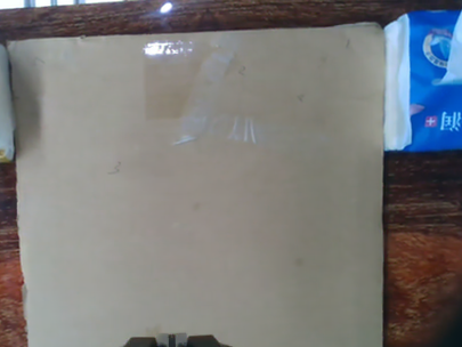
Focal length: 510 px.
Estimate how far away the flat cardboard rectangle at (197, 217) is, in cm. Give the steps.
Physical span ≈ 28.9 cm
Edges: (17, 217), (381, 217)
Apparent span = 381 − 17 = 364 px
Distance = focal length × physical span ÷ apparent span = 510 × 28.9 ÷ 364 = 40.5 cm
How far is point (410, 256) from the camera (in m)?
0.411
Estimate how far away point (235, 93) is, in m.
0.397
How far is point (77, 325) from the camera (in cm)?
41.9
